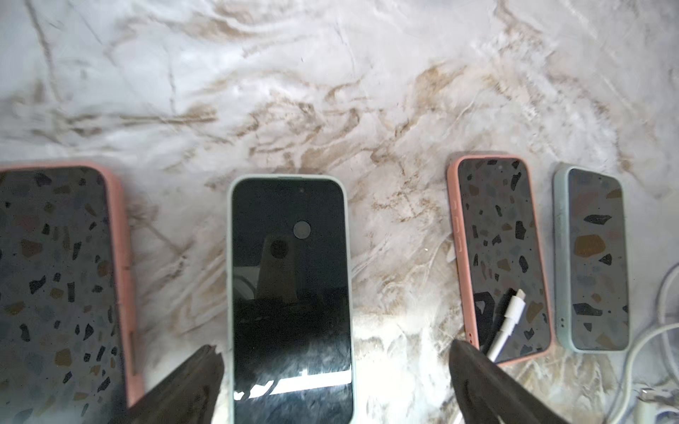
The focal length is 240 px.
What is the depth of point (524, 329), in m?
0.181
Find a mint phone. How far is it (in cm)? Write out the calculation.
Pixel: (288, 290)
Endpoints: (230, 300), (350, 298)
Size in the image = sqrt((350 - 230)^2 + (300 - 298)^2) = 120 px
Physical size ≈ 7.1 cm
Depth = focal length * physical size / size in the image = 240 * 7.1 / 120 = 14.2 cm
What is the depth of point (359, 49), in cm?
18.3
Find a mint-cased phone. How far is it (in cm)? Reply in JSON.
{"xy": [590, 261], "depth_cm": 20.5}
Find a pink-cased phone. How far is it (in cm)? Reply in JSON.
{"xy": [498, 249], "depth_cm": 18.4}
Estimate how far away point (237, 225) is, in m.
0.139
